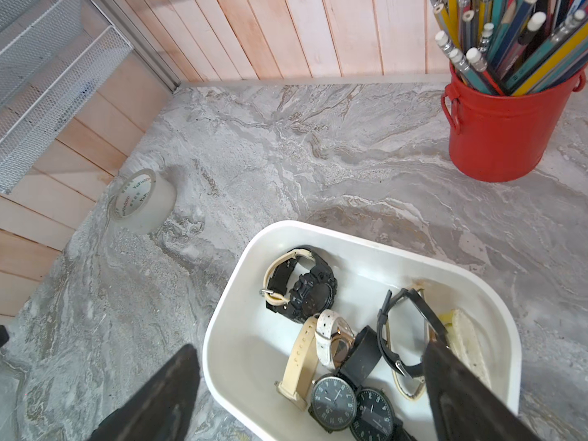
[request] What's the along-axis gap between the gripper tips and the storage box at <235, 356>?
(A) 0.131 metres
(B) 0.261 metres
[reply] A
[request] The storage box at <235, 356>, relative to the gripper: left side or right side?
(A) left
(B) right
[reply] A
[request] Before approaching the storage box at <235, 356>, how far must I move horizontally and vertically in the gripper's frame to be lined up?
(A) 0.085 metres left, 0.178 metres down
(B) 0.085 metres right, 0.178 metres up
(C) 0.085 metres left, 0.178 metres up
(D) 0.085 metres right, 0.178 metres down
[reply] A
